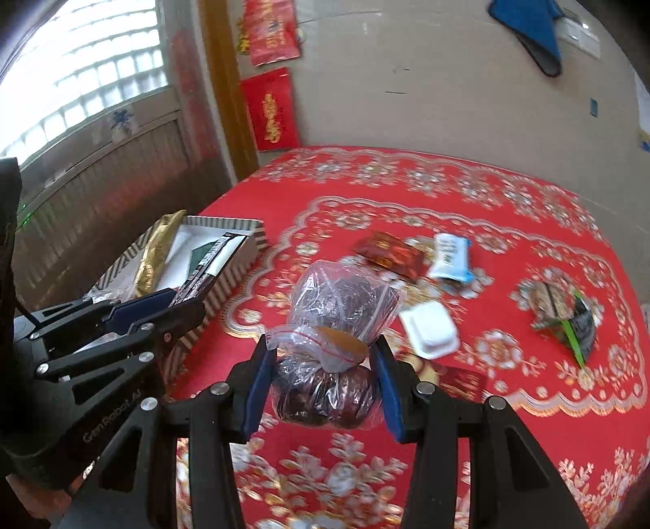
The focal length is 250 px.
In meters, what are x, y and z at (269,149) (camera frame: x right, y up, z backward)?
(-0.167, 0.397, -0.716)

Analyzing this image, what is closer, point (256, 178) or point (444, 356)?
point (444, 356)

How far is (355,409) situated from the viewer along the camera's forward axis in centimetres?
8.2

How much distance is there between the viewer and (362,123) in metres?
0.565

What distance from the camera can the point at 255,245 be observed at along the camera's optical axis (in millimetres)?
298

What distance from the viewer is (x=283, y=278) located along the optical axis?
278 mm

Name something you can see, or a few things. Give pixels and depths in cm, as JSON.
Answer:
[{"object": "red-clothed worktop", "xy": [508, 195], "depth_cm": 37.1}]

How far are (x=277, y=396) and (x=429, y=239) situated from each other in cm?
27.6

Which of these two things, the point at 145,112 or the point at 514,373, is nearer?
the point at 514,373

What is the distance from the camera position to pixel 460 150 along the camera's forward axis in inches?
19.83

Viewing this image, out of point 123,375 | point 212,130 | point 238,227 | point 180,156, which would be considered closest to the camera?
point 123,375

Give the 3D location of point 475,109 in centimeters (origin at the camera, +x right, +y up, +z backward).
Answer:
(36.4, 39.2, -41.6)

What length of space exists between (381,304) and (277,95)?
0.720m

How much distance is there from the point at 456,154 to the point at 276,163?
0.457 m

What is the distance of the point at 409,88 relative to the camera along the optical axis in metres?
0.451

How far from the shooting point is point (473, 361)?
17.9 cm

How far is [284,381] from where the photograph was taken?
93 mm

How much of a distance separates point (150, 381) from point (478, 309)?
26.6 cm
